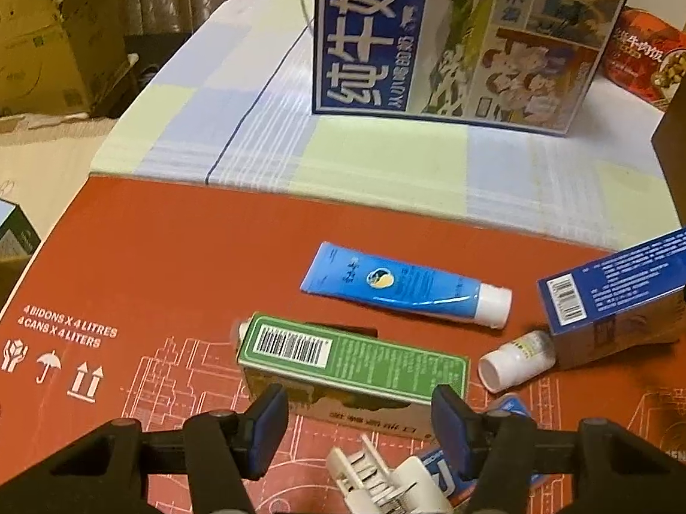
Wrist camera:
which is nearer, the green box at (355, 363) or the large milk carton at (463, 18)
The green box.

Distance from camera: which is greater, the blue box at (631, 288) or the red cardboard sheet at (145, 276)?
The red cardboard sheet.

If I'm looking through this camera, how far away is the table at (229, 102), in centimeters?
42.1 cm.

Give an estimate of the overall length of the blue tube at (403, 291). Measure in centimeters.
14.0 cm.

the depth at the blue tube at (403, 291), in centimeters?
29.8 cm.

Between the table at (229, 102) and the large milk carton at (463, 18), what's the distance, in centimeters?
24.5 cm.

